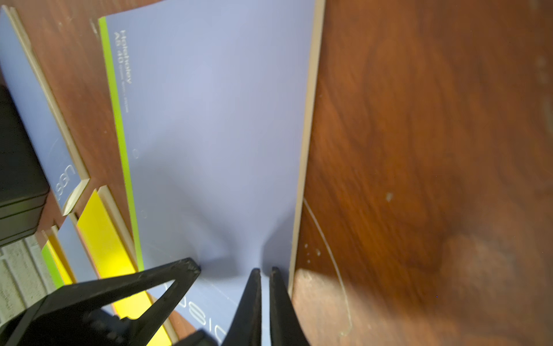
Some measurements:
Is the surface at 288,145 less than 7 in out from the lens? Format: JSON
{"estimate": true}

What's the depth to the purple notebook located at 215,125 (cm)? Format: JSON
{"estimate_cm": 10.1}

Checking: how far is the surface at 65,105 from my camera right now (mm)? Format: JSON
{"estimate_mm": 209}

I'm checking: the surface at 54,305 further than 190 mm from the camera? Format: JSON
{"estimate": false}

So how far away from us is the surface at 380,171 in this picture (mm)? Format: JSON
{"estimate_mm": 68}

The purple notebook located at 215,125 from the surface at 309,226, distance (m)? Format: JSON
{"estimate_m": 0.066}

